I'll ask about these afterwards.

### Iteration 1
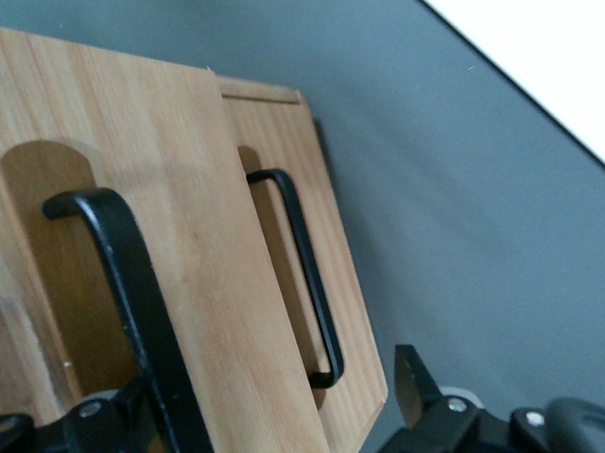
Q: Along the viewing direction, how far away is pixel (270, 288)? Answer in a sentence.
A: The camera is 20.4 cm from pixel (270, 288).
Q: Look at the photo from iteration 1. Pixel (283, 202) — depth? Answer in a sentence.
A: Pixel (283, 202) sits about 25.4 cm away.
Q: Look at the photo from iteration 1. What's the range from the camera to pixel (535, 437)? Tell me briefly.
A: About 8.3 cm from the camera.

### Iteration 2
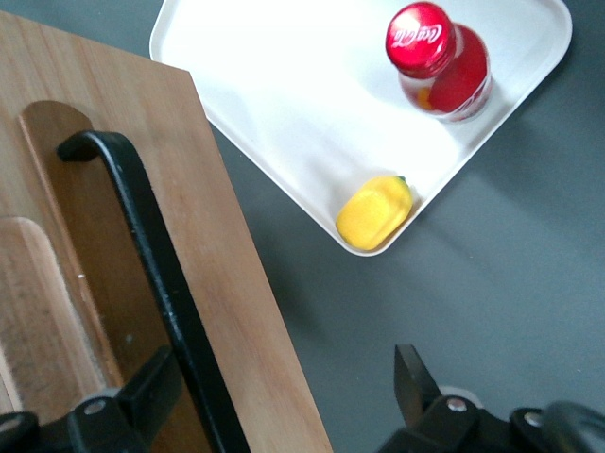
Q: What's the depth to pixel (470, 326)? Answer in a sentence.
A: It's 34.6 cm away.
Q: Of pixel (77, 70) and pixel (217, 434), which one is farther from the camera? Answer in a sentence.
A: The more distant is pixel (77, 70).
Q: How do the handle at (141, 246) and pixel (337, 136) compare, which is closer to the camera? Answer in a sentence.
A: That's the handle at (141, 246).
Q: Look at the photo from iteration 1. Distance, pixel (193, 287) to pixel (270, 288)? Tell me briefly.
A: Somewhere around 5.2 cm.
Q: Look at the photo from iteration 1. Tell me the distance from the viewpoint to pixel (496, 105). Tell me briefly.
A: Roughly 28.3 cm.
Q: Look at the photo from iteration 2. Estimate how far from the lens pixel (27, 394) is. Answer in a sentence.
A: Its depth is about 12.2 cm.
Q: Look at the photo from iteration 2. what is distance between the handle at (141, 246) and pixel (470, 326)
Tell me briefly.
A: Somewhere around 31.7 cm.
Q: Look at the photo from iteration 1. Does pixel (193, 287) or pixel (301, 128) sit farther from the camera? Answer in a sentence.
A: Pixel (301, 128) lies farther out.
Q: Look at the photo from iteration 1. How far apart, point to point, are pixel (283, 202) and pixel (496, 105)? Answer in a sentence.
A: They're about 18.5 cm apart.
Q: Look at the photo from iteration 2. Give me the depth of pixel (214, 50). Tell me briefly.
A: Approximately 41.3 cm.
